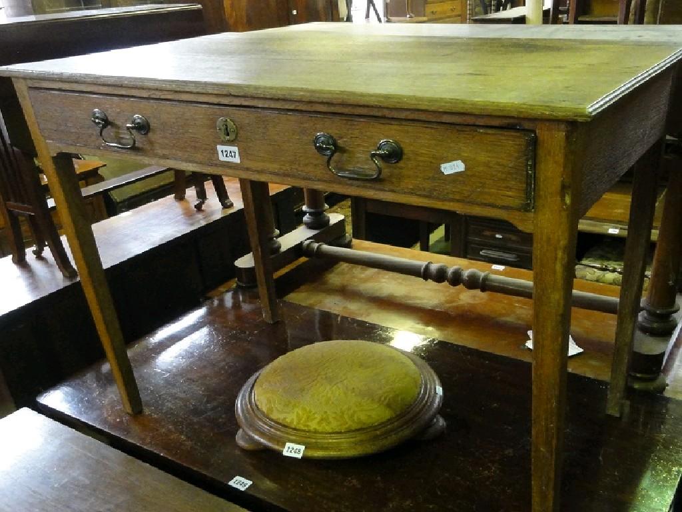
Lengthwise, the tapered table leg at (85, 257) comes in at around 2.1ft.
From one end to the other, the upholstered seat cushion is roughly 1.0ft.
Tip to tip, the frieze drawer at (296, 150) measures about 2.3ft.
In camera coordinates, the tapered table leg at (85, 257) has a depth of 5.8ft.
